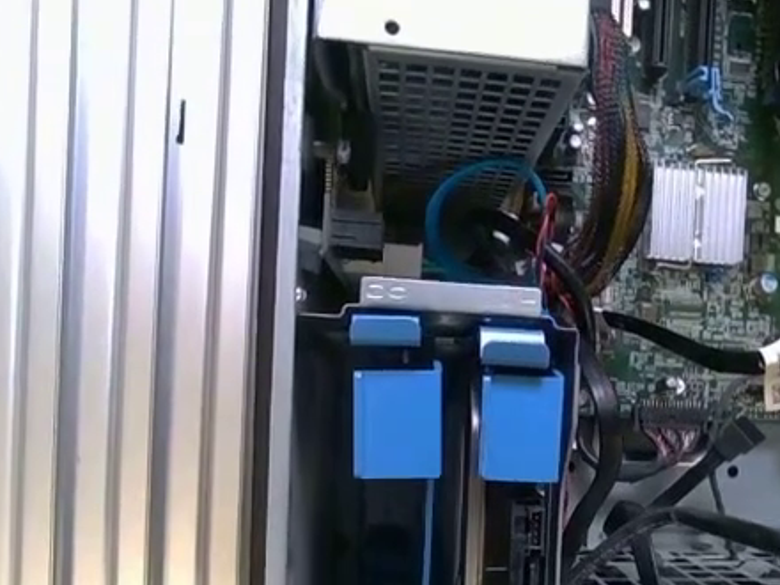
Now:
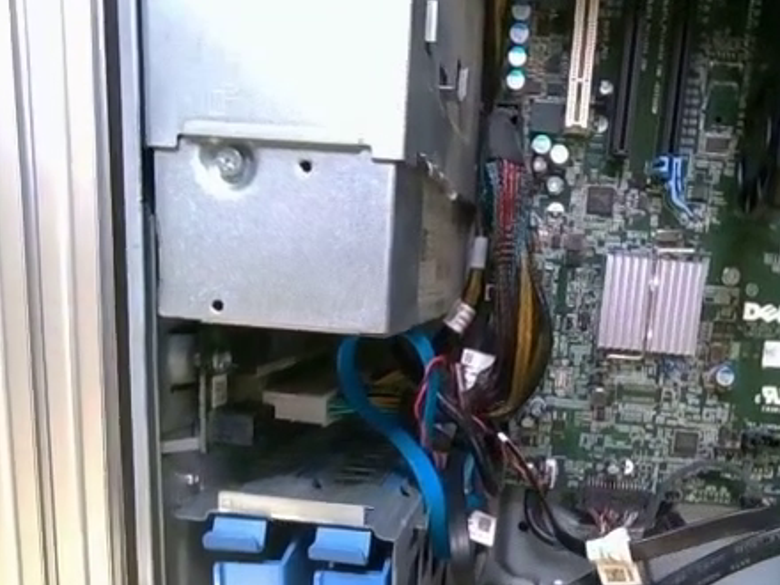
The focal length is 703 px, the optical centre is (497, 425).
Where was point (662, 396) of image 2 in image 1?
[707, 310]
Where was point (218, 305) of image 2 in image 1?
[393, 28]
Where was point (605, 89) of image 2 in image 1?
[643, 4]
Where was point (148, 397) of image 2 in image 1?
[299, 133]
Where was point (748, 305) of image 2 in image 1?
[779, 219]
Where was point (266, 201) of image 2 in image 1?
out of view
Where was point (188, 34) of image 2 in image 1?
out of view
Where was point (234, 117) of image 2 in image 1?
out of view
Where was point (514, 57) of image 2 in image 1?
out of view
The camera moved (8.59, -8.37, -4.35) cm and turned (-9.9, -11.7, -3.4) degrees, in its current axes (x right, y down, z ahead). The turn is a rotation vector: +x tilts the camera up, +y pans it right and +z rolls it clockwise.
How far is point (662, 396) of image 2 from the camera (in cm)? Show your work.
Match in image 1: (707, 310)
Lens distortion: small
Corrected for the turn = (707, 310) rotated by (9.9, 11.7, 3.4) degrees = (902, 182)
Parallax in x = 902 - 662 = 240 px
Pixels from centre = 902 - 497 = 405 px
Depth = (focal length · move right - pixels from centre · move ahead) / parallax = (703 · 8.59 - 405 · (-4.35)) / 240 = (6038.77 - (-1761.75)) / 240 = 7800.52 / 240 = 32.5 cm
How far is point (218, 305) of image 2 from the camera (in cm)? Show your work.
Match in image 1: (393, 28)
Lens distortion: small
Corrected for the turn = (393, 28) rotated by (9.9, 11.7, 3.4) degrees = (564, -150)
Parallax in y = -150 - 305 = -455 px
Pixels from centre = -150 - 425 = -575 px
Depth = (focal length · move down - pixels from centre · move ahead) / parallax = (703 · (-8.37) - (-575) · (-4.35)) / (-455) = (-5884.11 - 2501.25) / (-455) = -8385.36 / (-455) = 18.4 cm
